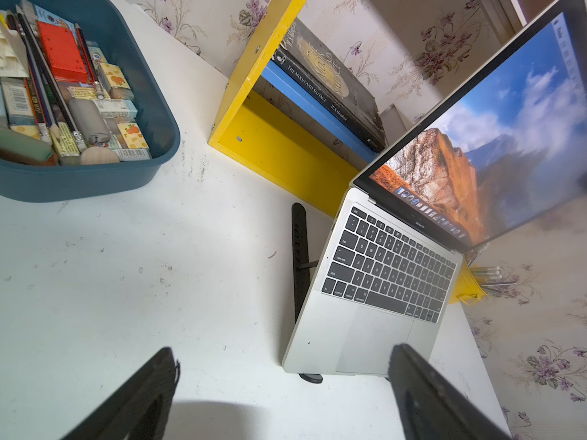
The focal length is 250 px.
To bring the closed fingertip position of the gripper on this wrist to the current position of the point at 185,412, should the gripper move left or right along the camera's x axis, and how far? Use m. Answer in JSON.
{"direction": "left", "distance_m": 0.092}

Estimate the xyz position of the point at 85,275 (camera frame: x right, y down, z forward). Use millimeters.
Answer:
(-182, 45, 210)

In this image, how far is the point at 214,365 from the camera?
0.805 ft

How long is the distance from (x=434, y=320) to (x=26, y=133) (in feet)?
1.838

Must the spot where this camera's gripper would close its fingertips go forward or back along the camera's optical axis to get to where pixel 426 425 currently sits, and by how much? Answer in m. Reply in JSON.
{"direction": "back", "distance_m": 0.019}

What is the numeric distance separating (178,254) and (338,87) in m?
0.317

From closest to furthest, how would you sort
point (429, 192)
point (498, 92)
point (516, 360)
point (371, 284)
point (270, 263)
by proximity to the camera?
point (498, 92), point (429, 192), point (371, 284), point (270, 263), point (516, 360)

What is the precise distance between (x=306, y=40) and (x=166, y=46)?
24.5cm

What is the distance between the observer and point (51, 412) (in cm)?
16.6

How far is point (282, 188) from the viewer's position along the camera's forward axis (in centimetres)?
44.4

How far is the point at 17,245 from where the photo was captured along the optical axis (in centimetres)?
19.1

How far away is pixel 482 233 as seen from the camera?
39.3 centimetres

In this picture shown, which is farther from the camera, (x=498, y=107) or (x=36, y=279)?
(x=498, y=107)

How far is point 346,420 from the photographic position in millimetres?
316

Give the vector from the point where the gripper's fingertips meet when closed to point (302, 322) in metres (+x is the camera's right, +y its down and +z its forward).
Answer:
(0.012, 0.057, 0.179)

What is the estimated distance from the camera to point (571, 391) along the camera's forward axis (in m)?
0.607

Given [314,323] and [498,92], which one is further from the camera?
[314,323]

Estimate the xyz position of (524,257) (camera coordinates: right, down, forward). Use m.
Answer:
(0.687, 0.104, 0.756)

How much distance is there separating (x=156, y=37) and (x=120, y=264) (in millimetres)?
385

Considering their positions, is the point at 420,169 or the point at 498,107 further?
the point at 420,169

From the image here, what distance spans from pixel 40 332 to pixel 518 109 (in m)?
0.430

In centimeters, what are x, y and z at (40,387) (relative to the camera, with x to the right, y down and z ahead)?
(-17.7, 11.0, 16.8)

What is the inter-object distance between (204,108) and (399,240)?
1.182 ft

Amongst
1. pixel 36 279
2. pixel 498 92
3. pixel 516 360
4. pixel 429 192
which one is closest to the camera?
pixel 36 279

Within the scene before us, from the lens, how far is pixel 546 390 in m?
0.636

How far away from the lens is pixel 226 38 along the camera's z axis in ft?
1.558

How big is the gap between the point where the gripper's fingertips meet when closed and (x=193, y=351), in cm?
18.5
